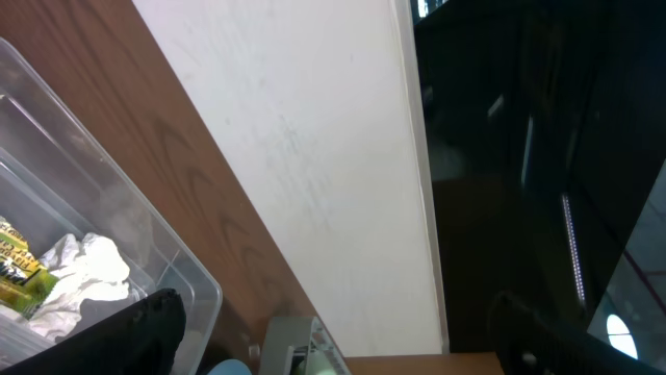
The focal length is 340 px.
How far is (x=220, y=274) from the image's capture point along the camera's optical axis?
59.3 centimetres

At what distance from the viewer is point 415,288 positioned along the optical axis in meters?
0.93

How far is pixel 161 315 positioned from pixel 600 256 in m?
1.02

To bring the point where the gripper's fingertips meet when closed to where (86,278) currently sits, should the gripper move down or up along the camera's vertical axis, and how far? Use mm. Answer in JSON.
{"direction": "down", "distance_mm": 54}

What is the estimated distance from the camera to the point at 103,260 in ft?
1.12

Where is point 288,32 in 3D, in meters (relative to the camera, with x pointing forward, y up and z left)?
(0.506, 0.234, 0.070)

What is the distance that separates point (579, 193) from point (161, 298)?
822 millimetres

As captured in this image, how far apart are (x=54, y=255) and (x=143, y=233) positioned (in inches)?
2.92

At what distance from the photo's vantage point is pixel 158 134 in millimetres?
499

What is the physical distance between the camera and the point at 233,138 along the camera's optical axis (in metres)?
0.63

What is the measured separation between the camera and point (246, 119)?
606mm

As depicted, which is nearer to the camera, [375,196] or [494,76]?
[494,76]

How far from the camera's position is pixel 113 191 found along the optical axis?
0.31 metres

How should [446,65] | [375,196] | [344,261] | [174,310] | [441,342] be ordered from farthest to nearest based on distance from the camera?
1. [441,342]
2. [344,261]
3. [375,196]
4. [446,65]
5. [174,310]

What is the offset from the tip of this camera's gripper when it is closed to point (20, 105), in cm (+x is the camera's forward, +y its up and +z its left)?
(16.2, 9.8, 24.1)

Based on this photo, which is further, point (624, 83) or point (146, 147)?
point (624, 83)

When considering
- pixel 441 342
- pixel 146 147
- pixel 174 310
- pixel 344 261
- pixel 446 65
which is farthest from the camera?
pixel 441 342

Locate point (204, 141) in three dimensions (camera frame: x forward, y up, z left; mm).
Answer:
(610, 86, 236)

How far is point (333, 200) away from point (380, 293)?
0.38 meters

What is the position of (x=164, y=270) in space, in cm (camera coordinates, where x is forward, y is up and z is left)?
(39.1, -9.5, 19.8)

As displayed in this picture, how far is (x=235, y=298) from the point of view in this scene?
62.7cm

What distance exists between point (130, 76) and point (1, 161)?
8.46 inches

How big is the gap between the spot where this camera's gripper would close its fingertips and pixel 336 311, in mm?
1000

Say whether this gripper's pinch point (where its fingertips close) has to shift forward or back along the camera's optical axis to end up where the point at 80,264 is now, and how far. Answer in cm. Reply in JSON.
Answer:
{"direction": "forward", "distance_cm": 22.3}

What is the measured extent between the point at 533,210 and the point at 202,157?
2.258ft

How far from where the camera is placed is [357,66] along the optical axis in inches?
21.09

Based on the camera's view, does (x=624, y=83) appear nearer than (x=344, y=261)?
Yes
